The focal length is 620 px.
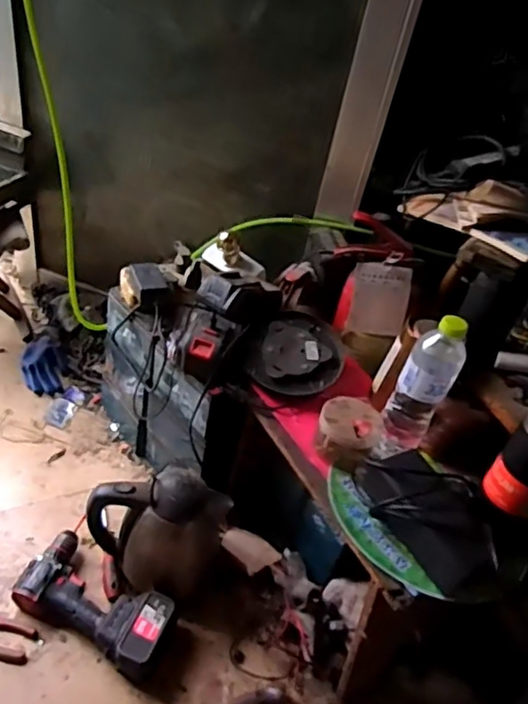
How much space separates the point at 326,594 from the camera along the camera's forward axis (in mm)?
1006

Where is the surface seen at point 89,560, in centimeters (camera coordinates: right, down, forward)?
(-29.6, 35.2, 100.1)

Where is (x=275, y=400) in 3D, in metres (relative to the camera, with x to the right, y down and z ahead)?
(0.013, 0.077, 0.952)

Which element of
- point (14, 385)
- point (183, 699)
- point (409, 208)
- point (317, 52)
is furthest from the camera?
point (14, 385)

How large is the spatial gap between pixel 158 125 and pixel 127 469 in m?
0.688

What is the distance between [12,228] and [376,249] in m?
0.745

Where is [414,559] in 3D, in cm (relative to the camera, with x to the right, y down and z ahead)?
(18.5, 26.3, 79.6)

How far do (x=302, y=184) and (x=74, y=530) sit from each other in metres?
0.770

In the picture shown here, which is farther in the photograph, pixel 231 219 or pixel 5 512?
pixel 231 219

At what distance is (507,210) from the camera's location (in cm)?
89.4

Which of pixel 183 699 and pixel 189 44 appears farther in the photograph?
pixel 189 44

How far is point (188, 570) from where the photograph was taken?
0.957m

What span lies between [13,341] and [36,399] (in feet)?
0.657

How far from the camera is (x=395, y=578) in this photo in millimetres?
771

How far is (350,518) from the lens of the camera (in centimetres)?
80.8

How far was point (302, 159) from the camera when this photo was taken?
1.200 meters

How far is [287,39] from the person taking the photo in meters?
1.107

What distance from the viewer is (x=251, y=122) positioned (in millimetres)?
1207

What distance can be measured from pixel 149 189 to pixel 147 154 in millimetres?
81

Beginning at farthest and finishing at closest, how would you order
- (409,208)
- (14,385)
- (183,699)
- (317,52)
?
(14,385) → (317,52) → (409,208) → (183,699)

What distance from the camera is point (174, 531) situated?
878 millimetres

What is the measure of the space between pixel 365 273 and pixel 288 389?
0.747ft

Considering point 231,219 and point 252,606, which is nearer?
point 252,606
